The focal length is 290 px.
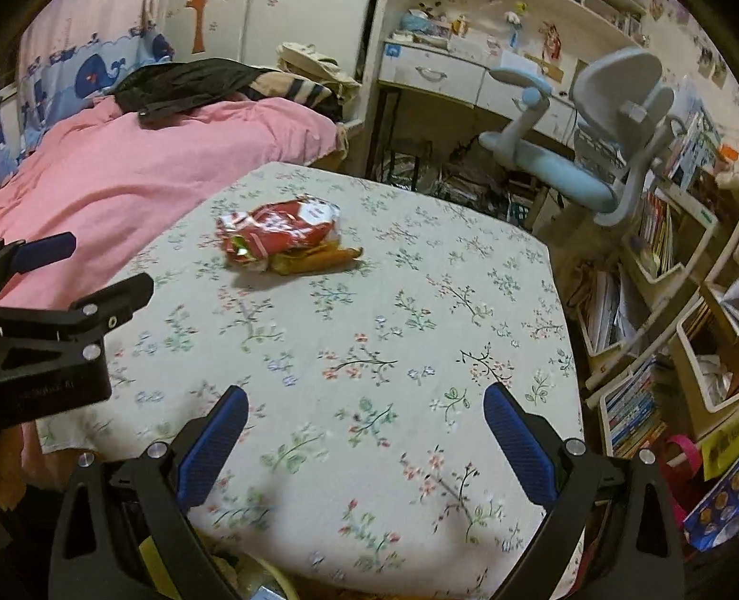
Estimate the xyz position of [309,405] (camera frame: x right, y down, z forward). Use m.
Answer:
(-0.040, 0.071, 0.185)

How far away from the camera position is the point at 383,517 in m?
0.14

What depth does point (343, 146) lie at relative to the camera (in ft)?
2.56

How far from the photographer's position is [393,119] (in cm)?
143.2

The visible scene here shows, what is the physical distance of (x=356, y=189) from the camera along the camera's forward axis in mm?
432

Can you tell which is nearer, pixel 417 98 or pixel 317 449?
pixel 317 449

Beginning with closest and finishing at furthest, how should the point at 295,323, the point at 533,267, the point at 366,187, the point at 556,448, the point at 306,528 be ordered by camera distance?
the point at 556,448 < the point at 306,528 < the point at 295,323 < the point at 533,267 < the point at 366,187

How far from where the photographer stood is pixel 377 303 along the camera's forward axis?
267 mm

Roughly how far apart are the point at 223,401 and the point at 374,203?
14.49 inches

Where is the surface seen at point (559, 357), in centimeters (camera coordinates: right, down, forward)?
(19.5, 5.7, 25.0)

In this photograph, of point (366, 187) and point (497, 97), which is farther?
point (497, 97)

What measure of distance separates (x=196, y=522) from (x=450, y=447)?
174 mm

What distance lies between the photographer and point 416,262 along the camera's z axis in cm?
32.3

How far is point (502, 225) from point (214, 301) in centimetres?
42.6

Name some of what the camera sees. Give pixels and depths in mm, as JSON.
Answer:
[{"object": "red wrapper", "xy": [280, 223], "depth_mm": 270}, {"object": "table", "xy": [389, 345], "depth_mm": 235}, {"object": "orange wrapper", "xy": [317, 261], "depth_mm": 275}]

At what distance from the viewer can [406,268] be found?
31.2cm

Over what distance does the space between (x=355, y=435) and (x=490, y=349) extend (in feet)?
0.48

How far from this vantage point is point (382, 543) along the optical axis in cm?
12.4
